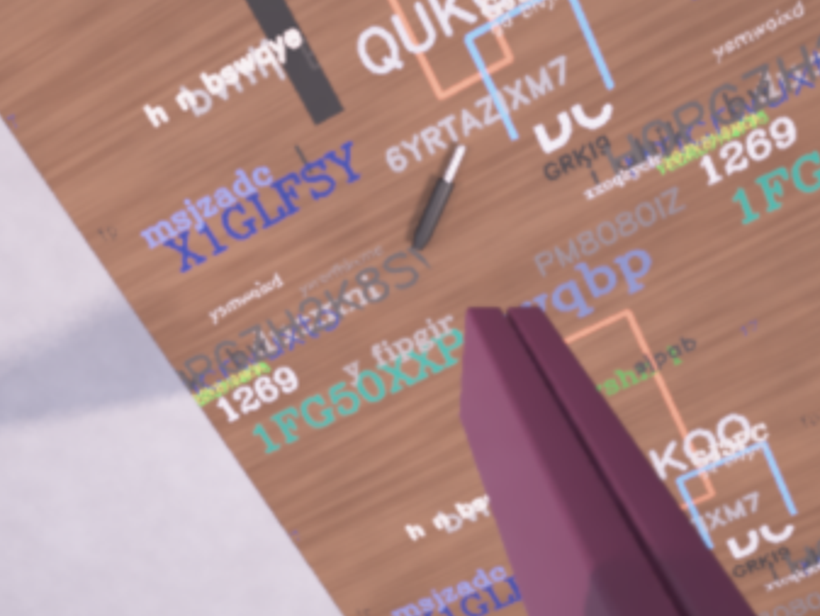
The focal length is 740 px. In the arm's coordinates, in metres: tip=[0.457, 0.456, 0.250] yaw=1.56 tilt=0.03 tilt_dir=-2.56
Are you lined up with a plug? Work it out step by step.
Plug: pixel (436, 203)
Spot straight below the gripper: (378, 112)
Error right in the image ≈ 0.027 m
Error up in the image ≈ -0.042 m
Image right, in the arm's axes = (cos(yaw), sin(yaw)) = (cos(1.56), sin(1.56)) = (0.011, 1.000)
Image up, in the arm's axes = (-sin(yaw), cos(yaw)) = (-1.000, 0.011)
Move = error right · image right + error up · image up = 0.027 · (0.011, 1.000) + (-0.042) · (-1.000, 0.011) = (0.042, 0.027) m
Target = tip + move = (0.457, 0.456) + (0.042, 0.027) = (0.499, 0.483) m
Length of the move = √(0.042² + 0.027²) = 0.050 m
Lined up (within 0.02 m)? 0.050 ≥ 0.02, so no
